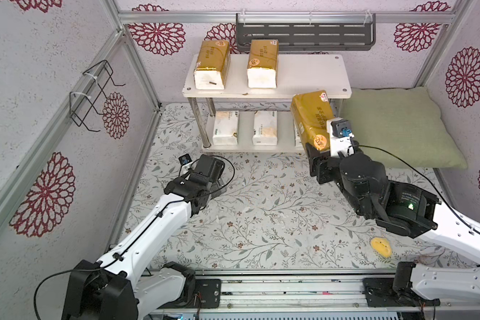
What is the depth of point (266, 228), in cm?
88.0
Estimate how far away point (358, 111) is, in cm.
108.0
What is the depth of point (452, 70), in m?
1.01
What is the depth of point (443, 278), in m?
0.58
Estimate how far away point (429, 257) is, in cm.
81.9
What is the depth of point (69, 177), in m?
0.75
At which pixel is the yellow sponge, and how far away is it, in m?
(383, 247), 0.817 m
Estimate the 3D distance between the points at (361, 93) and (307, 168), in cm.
39.4
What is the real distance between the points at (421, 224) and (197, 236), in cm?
67.6
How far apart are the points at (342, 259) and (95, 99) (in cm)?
89.1
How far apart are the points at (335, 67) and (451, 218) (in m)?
0.57
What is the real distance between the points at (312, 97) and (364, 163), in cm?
24.2
